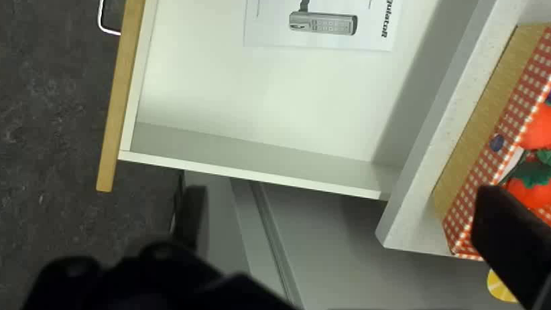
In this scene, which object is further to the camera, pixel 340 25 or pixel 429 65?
pixel 429 65

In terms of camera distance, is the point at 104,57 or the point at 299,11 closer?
the point at 299,11

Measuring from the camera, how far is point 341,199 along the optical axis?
2.926 feet

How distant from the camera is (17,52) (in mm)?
1319

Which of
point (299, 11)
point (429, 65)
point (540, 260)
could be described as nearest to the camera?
point (540, 260)

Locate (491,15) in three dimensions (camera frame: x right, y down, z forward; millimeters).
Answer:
(227, -148, 530)

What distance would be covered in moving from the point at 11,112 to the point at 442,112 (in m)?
1.262

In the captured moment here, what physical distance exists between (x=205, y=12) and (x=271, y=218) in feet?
1.098

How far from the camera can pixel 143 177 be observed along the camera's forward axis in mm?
1565

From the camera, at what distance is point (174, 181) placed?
5.229 ft

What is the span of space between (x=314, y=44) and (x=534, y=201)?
13.18 inches

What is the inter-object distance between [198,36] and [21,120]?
1014mm

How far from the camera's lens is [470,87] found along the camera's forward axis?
56.6 cm

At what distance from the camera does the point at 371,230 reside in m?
0.820

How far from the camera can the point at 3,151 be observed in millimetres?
1441

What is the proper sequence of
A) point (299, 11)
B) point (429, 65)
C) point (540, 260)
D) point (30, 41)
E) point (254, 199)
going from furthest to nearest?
point (30, 41) > point (254, 199) > point (429, 65) > point (299, 11) > point (540, 260)

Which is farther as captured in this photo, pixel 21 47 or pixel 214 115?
pixel 21 47

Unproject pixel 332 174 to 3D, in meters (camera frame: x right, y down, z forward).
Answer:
(0.078, 0.027, 0.693)

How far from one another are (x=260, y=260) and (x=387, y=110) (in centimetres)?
28.8

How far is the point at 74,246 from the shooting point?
5.366ft

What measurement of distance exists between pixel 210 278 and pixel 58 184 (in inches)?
61.95

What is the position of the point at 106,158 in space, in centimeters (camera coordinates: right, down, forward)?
(-19.6, 0.4, 56.0)

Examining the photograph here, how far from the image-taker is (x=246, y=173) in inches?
24.69
